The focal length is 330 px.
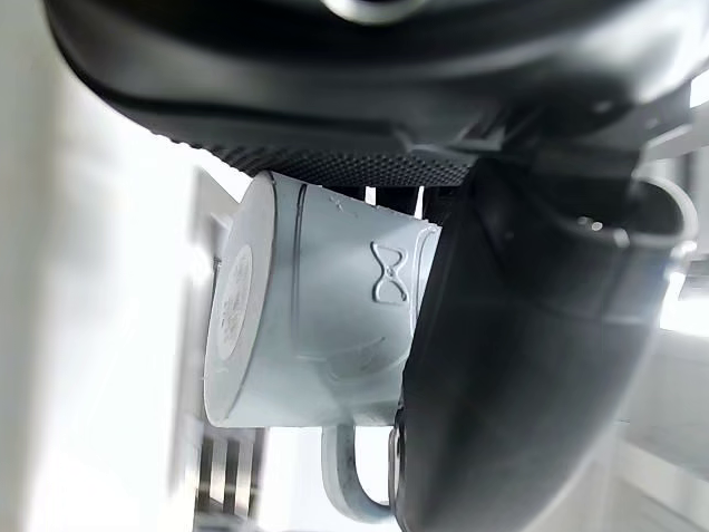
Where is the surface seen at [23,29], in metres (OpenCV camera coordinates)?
(-0.104, -0.074, 0.108)

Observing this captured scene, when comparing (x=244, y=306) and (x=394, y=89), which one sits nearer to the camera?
(x=394, y=89)

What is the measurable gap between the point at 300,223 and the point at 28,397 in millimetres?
117

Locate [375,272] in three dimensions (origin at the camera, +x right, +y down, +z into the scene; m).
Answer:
(0.005, 0.001, 0.077)

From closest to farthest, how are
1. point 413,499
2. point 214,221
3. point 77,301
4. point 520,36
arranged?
point 520,36 → point 413,499 → point 77,301 → point 214,221

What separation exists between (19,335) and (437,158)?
138 millimetres

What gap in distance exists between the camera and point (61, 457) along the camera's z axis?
0.124 m

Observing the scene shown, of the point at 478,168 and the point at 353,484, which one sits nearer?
the point at 478,168

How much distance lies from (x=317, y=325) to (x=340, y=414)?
0.023 m

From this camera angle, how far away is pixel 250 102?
0.159 feet

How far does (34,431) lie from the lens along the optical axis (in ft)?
0.374

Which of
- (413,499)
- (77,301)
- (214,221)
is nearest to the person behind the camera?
(413,499)

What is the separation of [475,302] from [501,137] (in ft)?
0.082

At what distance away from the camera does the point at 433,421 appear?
0.061 meters

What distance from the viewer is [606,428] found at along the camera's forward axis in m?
0.052

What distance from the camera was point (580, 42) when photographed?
0.037 metres

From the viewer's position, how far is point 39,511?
11.4 cm

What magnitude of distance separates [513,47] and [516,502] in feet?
0.236

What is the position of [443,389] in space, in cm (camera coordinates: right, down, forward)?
(1.6, 2.2, 5.8)

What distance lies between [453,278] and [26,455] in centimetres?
15.2

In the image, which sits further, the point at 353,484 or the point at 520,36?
the point at 353,484

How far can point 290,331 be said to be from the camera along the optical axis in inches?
2.77

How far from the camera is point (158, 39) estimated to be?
0.140ft
